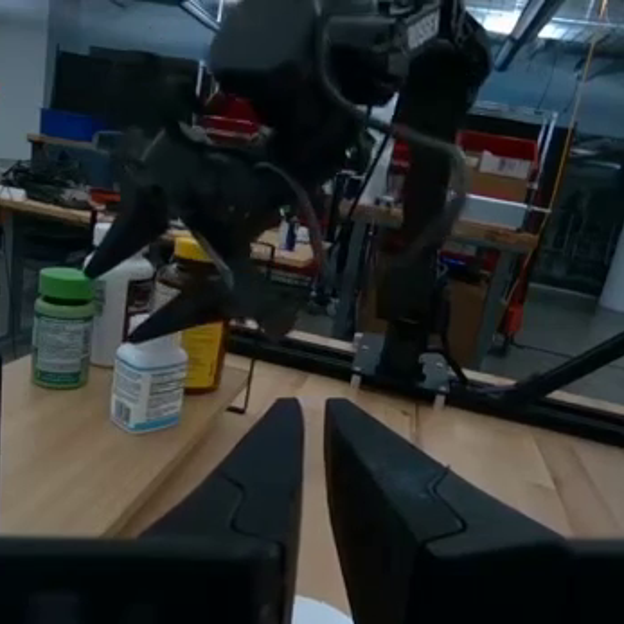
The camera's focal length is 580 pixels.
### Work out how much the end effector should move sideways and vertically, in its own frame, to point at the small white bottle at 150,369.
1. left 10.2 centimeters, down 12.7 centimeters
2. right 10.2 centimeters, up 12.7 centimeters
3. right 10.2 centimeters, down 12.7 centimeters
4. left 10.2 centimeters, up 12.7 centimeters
1.

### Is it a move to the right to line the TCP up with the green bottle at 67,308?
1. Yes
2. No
2.

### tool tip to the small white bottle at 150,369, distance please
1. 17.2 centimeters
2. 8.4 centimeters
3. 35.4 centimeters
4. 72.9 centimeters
3.

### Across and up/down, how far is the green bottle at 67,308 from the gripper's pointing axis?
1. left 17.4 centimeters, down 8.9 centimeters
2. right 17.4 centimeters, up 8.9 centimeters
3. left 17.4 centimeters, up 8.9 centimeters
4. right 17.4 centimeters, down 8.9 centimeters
1.

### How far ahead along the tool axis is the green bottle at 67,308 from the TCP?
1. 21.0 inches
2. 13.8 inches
2.

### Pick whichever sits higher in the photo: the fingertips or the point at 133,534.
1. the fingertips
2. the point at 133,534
1.

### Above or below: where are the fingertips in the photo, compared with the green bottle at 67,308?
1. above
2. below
2.

